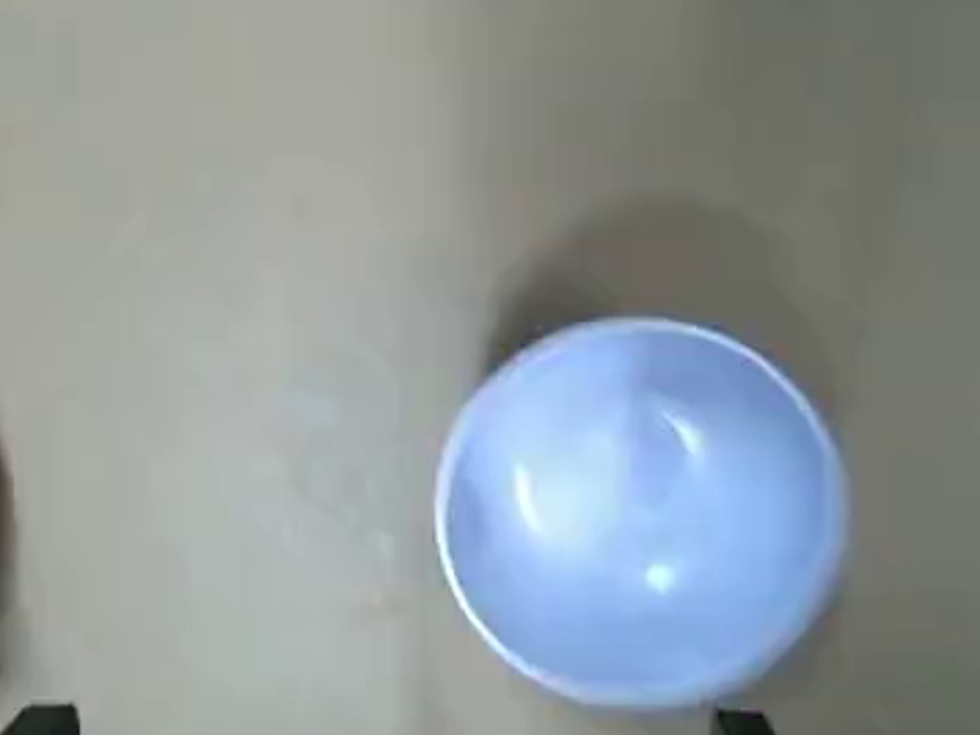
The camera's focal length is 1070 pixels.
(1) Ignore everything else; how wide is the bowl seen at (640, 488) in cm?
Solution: 13.9 centimeters
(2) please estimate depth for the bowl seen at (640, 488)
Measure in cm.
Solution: 40.2 centimeters
